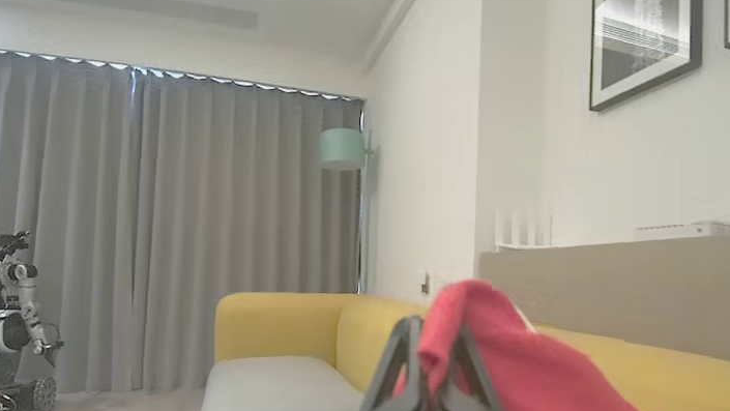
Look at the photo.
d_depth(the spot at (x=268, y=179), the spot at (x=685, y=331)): 2.82 m.
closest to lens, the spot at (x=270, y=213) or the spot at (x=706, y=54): The spot at (x=706, y=54).
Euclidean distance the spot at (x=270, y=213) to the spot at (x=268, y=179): 0.24 m.
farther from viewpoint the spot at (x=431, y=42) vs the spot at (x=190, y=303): The spot at (x=190, y=303).
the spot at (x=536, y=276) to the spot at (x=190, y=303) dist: 2.67 m.
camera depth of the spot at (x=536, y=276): 1.43 m.
